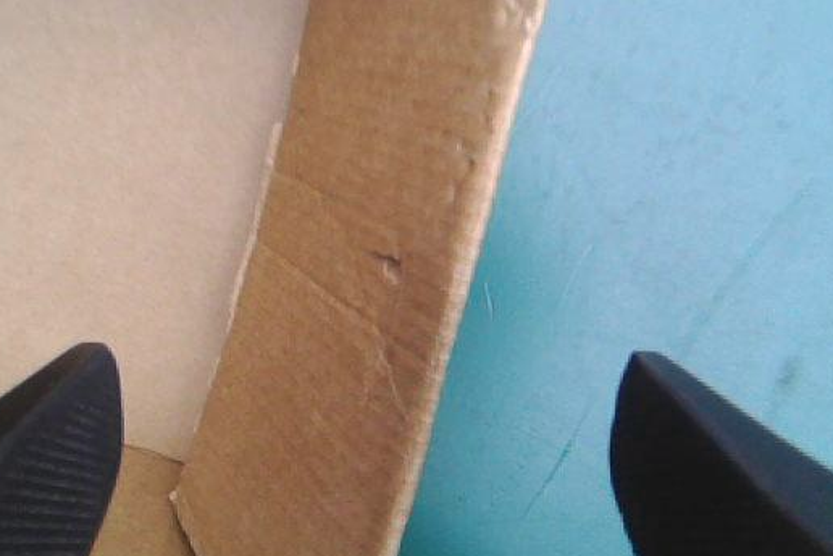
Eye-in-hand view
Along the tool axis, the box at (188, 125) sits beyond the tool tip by 14.3 centimetres.
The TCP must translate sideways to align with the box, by 5.7 centimetres to the left.
